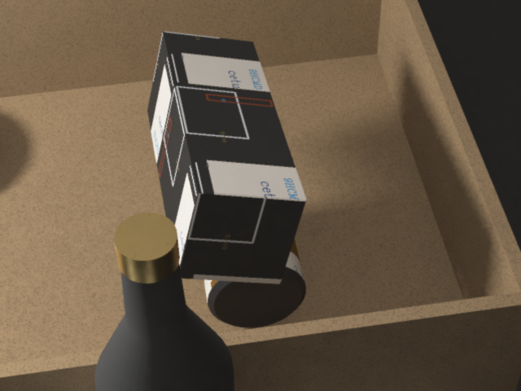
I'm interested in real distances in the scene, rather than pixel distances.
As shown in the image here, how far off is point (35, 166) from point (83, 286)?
0.143 m

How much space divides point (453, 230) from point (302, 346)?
21.2cm

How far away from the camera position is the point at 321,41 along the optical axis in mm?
1047

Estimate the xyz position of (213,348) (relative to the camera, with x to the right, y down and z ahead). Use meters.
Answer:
(-0.025, 0.081, 0.597)

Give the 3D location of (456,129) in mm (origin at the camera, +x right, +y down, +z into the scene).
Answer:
(146, -49, 834)

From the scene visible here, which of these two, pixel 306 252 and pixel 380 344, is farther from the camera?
pixel 306 252

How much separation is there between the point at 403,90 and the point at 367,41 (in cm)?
9.4

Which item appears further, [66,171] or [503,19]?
[503,19]

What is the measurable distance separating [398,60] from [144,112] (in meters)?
0.234

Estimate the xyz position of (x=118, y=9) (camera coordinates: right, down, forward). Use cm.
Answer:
(-12.5, -16.3, 98.3)

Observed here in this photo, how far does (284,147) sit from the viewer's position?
76.8 centimetres

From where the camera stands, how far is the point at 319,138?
995mm

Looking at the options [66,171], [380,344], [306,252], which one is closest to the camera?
[380,344]

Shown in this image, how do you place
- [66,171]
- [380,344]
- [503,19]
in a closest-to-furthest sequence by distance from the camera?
[380,344]
[66,171]
[503,19]

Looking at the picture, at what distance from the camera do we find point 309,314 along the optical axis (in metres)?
0.865

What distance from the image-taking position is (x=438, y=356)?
753 mm

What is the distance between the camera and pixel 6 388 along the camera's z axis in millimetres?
701

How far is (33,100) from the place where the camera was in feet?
3.388

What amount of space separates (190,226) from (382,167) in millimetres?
295

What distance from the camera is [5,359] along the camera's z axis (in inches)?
33.09

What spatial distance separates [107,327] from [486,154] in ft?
1.201

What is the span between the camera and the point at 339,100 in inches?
40.45

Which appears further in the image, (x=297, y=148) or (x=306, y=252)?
(x=297, y=148)
